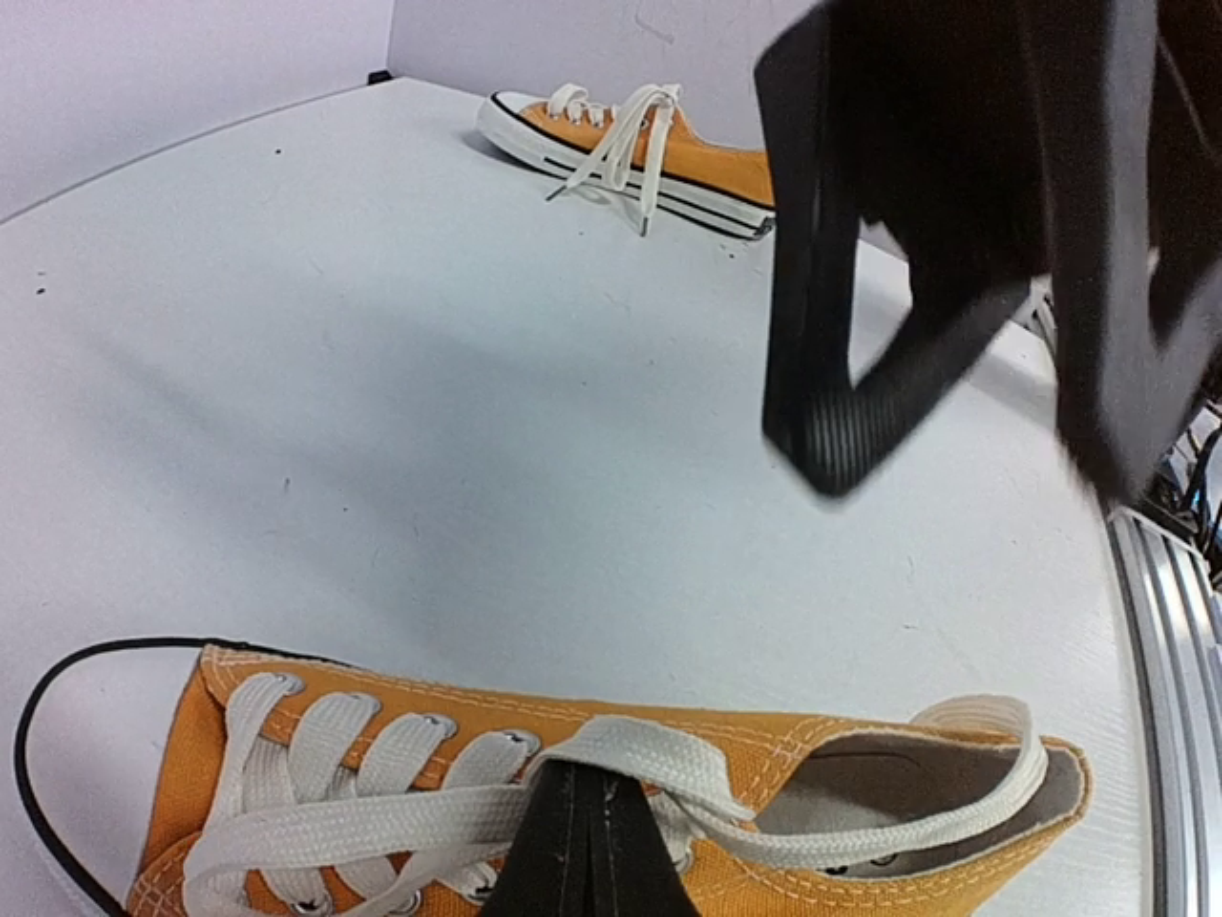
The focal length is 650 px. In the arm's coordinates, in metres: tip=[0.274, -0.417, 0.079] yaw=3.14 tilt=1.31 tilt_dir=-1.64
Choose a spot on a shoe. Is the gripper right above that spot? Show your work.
Shoe: at (201, 778)
Where the gripper would land: (530, 867)
Error right in the image ≈ -0.072 m
Error up in the image ≈ -0.004 m
Image right, in the arm's axes = (cos(yaw), sin(yaw)) = (cos(3.14), sin(3.14)) = (-1.000, 0.002)
Image up, in the arm's axes = (-sin(yaw), cos(yaw)) = (-0.002, -1.000)
Move = error right × image right + error up × image up = -0.072 × (-1.000, 0.002) + (-0.004) × (-0.002, -1.000) = (0.072, 0.004) m
Target = tip + move = (0.274, -0.417) + (0.072, 0.004) = (0.346, -0.413) m
Length of the move = √(0.072² + 0.004²) = 0.072 m
Lined up (within 0.02 m)? 0.072 ≥ 0.02, so no
